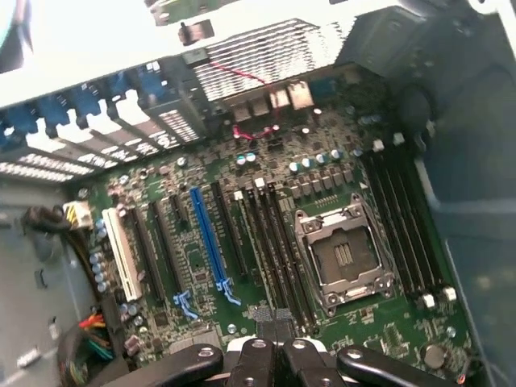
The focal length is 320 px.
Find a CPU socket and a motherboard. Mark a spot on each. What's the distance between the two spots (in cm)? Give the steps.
CPU socket: at (350, 270), depth ≈ 29.7 cm
Motherboard: at (294, 221), depth ≈ 30.3 cm
Gap across the image ≈ 6.9 cm
Depth gap = 30.3 - 29.7 = 0.6 cm
Total distance = √(gap across the image² + depth gap²) = √(6.9² + 0.6²) = 6.9 cm
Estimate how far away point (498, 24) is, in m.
0.164
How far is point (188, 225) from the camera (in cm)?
30.5
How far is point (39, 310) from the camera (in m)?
0.234
